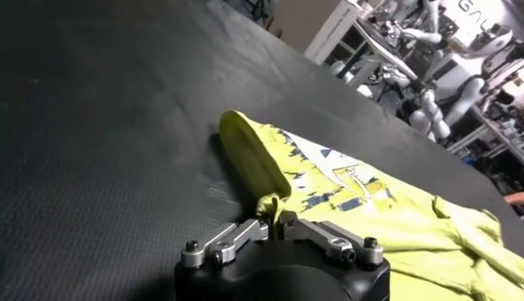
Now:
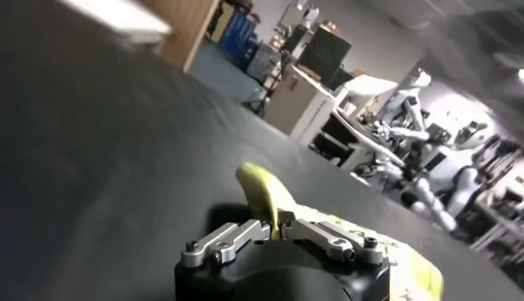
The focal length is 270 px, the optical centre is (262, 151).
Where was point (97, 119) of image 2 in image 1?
[140, 55]
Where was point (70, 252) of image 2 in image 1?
[184, 229]
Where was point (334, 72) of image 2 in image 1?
out of view
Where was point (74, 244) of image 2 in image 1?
[183, 220]
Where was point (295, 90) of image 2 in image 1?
out of view
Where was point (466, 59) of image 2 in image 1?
out of view
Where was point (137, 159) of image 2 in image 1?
[194, 108]
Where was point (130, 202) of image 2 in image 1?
[208, 165]
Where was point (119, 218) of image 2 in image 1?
[205, 186]
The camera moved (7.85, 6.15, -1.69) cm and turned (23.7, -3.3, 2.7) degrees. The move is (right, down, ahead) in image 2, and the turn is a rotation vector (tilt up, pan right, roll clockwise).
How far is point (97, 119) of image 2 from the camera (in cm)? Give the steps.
Same point in image 1: (140, 55)
Lens distortion: small
With the camera's turn undone = (140, 55) rotated by (-23.7, 3.3, -2.7) degrees = (163, 176)
Parallax in x = 163 - 97 = 66 px
Pixels from centre = 163 - 262 = -99 px
Depth = (focal length * move right - pixels from centre * move ahead) / parallax = (270 * 7.85 - (-99) * (-1.69)) / 66 = (2119.5 - 167.31) / 66 = 1952.19 / 66 = 29.6 cm
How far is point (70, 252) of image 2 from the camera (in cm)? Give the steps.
Same point in image 1: (184, 229)
Lens distortion: small
With the camera's turn undone = (184, 229) rotated by (-23.7, 3.3, -2.7) degrees = (191, 378)
Parallax in y = 378 - 252 = 126 px
Pixels from centre = 378 - 151 = 227 px
Depth = (focal length * move down - pixels from centre * move ahead) / parallax = (270 * 6.15 - 227 * (-1.69)) / 126 = (1660.5 - (-383.63)) / 126 = 2044.13 / 126 = 16.2 cm
